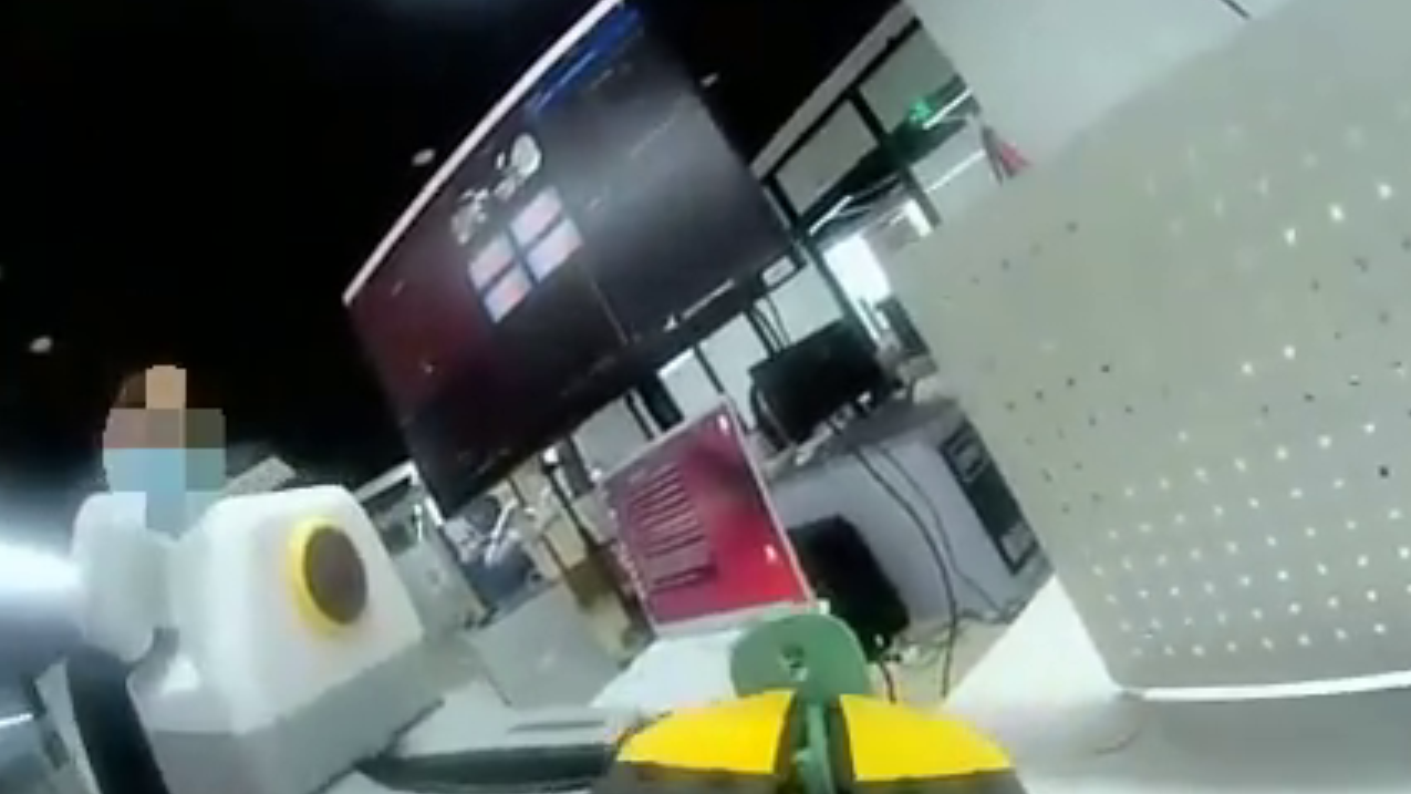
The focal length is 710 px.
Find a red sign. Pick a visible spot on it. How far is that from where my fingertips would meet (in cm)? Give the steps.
Where the fingertips would meet: pixel (862, 654), depth ≈ 12.8 cm
Red sign: pixel (702, 539), depth ≈ 80.3 cm
Ahead = object depth − fingertip depth = 80.3 − 12.8 = 67.5 cm
Right of the fingertips ≈ -13.1 cm
Down from the fingertips ≈ 14.7 cm
Straight-line distance = √(ahead² + right² + down²) = √(67.5² + (-13.1)² + 14.7²) = 70.3 cm
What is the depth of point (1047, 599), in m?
0.681
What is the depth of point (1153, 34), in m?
2.237
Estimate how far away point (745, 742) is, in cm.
8.5
